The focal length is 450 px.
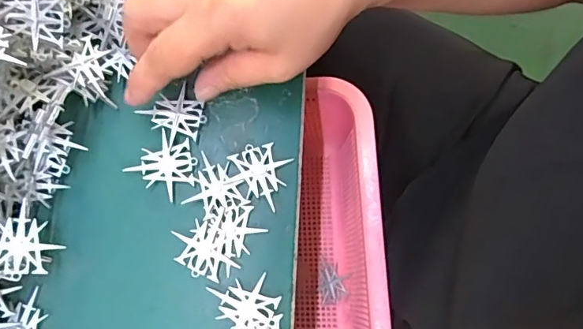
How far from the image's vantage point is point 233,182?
0.26m

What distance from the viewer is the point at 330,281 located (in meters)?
0.38

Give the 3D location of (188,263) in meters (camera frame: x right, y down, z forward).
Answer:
(-0.059, 0.056, 0.253)

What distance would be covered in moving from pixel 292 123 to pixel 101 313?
0.514ft

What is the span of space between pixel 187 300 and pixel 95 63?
148mm

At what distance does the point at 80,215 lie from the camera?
0.850 ft

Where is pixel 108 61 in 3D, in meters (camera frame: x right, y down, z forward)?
(-0.110, -0.062, 0.267)

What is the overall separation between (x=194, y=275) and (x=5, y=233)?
0.331 feet

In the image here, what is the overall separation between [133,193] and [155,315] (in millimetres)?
70

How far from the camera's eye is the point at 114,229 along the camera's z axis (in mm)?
259

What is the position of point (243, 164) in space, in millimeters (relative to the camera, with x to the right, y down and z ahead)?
(-28, 0, 262)

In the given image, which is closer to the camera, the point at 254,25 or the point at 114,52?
the point at 254,25

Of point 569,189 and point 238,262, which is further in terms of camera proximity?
point 238,262

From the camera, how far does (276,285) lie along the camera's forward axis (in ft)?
0.84

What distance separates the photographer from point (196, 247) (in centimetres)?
25.1

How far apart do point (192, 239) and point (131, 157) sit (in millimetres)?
60

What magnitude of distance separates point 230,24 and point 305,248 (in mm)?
246

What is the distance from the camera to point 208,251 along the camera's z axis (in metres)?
0.25

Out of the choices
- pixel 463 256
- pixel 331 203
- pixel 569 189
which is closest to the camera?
pixel 569 189

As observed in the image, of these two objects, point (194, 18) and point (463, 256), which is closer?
point (194, 18)

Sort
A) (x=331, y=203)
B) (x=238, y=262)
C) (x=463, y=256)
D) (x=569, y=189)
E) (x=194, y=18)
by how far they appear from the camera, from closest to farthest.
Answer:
1. (x=569, y=189)
2. (x=194, y=18)
3. (x=463, y=256)
4. (x=238, y=262)
5. (x=331, y=203)

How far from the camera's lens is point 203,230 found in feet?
0.83

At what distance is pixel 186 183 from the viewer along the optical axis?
26.0 cm
